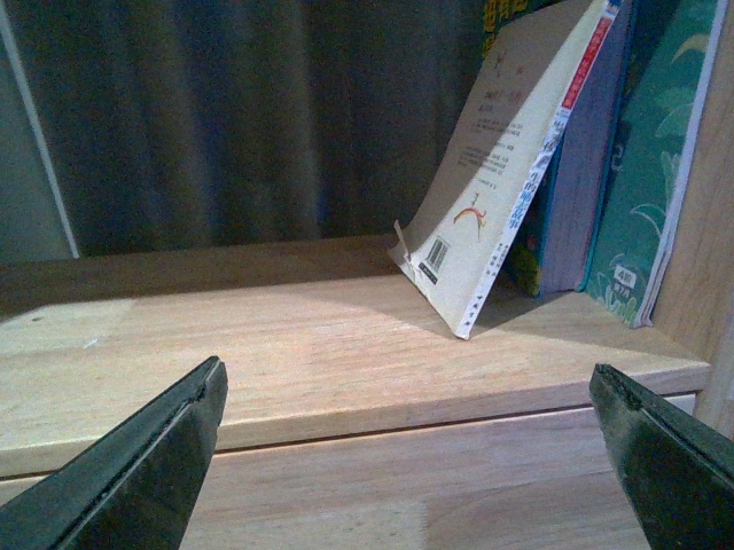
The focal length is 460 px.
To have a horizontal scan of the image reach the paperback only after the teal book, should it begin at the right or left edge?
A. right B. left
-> A.
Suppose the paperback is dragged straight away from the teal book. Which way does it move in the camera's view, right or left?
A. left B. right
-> A.
